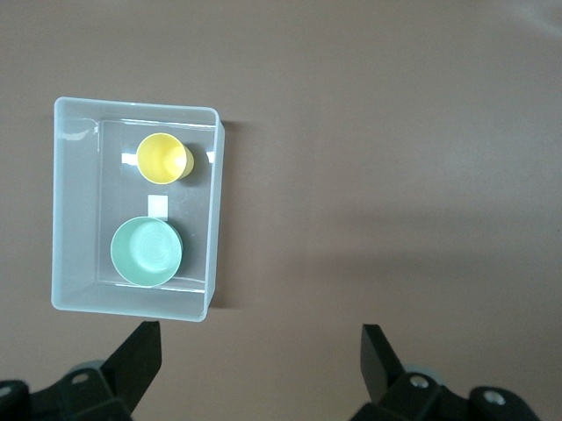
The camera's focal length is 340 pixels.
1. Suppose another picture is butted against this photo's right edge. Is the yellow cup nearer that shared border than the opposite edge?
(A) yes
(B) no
(B)
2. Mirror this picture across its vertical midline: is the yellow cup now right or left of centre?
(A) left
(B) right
(B)
